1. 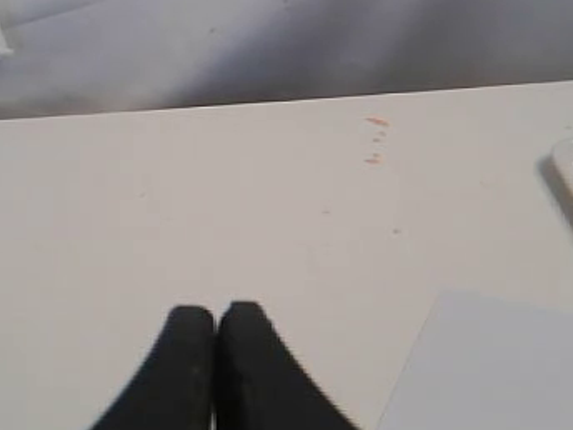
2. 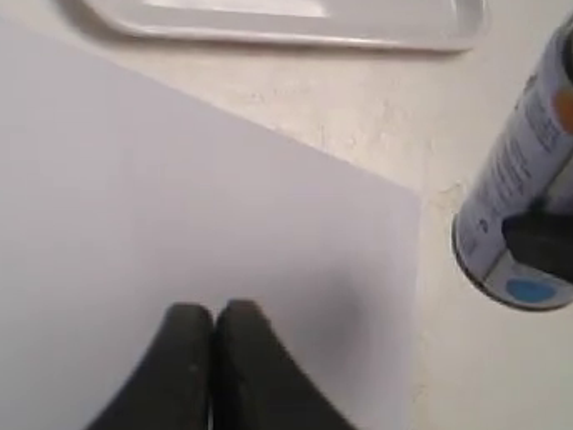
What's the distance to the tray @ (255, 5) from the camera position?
0.424 m.
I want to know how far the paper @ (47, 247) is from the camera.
0.329 m.
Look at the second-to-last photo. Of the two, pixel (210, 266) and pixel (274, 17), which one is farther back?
Pixel (274, 17).
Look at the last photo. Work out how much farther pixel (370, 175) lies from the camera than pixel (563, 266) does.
0.150 m.
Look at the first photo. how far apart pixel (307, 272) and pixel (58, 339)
0.146 m.
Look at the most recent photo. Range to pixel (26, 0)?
0.354 m.
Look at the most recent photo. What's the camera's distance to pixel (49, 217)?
0.333 m.
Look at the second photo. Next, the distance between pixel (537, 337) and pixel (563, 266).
0.191 m.
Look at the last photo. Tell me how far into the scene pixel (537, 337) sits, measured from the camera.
0.463 m.
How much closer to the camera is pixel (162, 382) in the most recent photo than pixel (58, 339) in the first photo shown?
0.346 m.
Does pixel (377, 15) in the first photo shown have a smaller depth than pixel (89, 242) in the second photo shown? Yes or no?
No.
